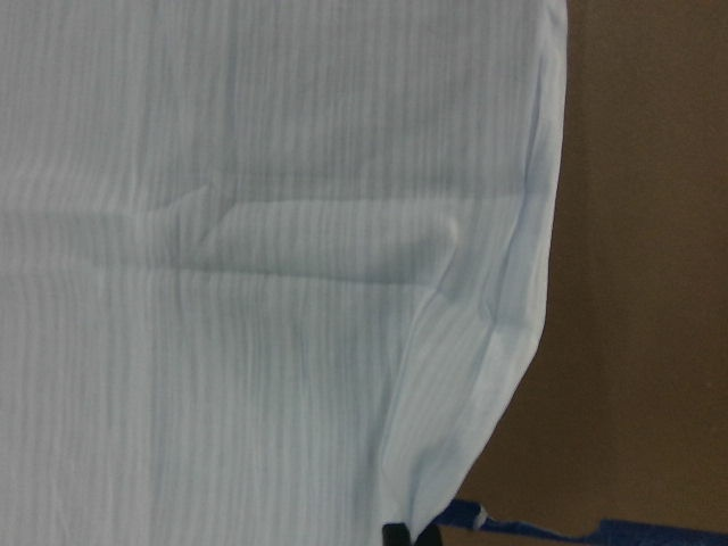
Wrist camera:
Camera distance of point (44,167) (metres)?
Answer:
0.203
Depth of point (255,224) from the viewer (metres)?
Answer:
0.195
I'm checking: point (270,17) further than 0.3 metres from the camera?
Answer:
no
